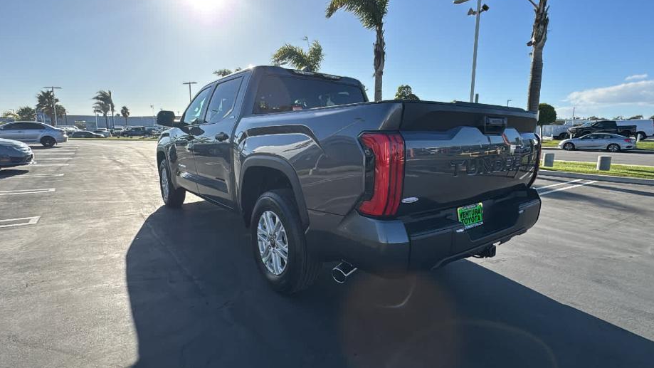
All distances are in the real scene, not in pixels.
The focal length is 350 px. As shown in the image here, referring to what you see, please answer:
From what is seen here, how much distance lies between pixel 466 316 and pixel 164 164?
536 cm

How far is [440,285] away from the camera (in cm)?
316

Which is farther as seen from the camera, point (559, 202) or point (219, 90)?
point (559, 202)

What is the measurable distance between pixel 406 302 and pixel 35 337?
8.68 ft

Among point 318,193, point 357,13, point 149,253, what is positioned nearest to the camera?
point 318,193

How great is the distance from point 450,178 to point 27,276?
151 inches

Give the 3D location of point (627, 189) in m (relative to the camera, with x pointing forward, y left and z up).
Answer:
(8.08, -6.95, -0.13)

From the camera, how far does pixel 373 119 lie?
2.02 metres

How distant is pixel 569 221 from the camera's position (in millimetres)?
5396

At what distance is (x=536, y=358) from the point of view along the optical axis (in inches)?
85.9

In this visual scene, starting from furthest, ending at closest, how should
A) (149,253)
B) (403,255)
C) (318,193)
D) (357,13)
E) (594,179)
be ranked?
(357,13) > (594,179) > (149,253) > (318,193) > (403,255)

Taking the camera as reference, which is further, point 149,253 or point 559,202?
point 559,202

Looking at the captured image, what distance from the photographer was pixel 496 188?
2.68m

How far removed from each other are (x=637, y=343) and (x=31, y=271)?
5020 mm

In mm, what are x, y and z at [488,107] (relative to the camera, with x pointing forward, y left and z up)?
(2486, -1154, 549)

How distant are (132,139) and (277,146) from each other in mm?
45567

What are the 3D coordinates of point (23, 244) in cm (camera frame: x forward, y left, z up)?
(408, 357, -71)

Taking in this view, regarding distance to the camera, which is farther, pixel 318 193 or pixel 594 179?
pixel 594 179

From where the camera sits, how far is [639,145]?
24273 mm

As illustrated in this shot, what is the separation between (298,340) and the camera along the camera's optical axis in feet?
7.66

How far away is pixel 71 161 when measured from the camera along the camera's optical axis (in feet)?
43.5

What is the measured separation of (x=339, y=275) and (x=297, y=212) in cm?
58

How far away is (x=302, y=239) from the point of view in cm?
259
